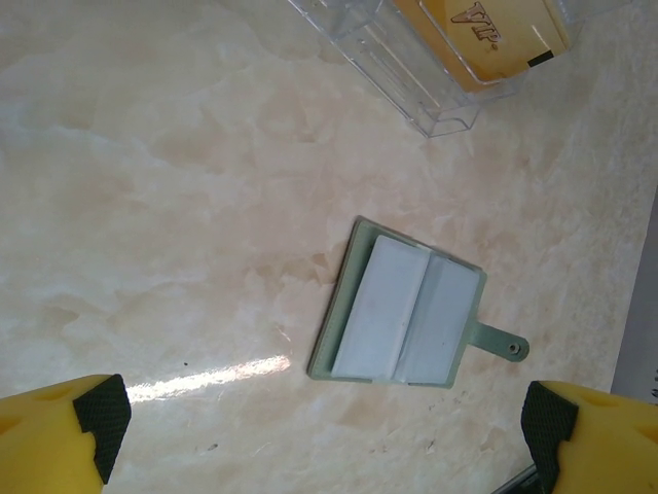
Operator: If you measured from the camera, would the smooth beige tabletop at 153,205 or the spot at 575,155 be closer? Reply in plain English.
Robot: Measured from the camera, the closer of the smooth beige tabletop at 153,205 and the spot at 575,155 is the smooth beige tabletop at 153,205.
Operator: Give me the range from the camera to the flat pale grey-green card holder at 401,310. I need it in m. Reply in plain English.
Robot: The camera is separated from the flat pale grey-green card holder at 401,310 by 0.284 m.
Operator: Distance of the spot at 622,394 from camera < 1 m? Reply YES or NO.
Robot: YES
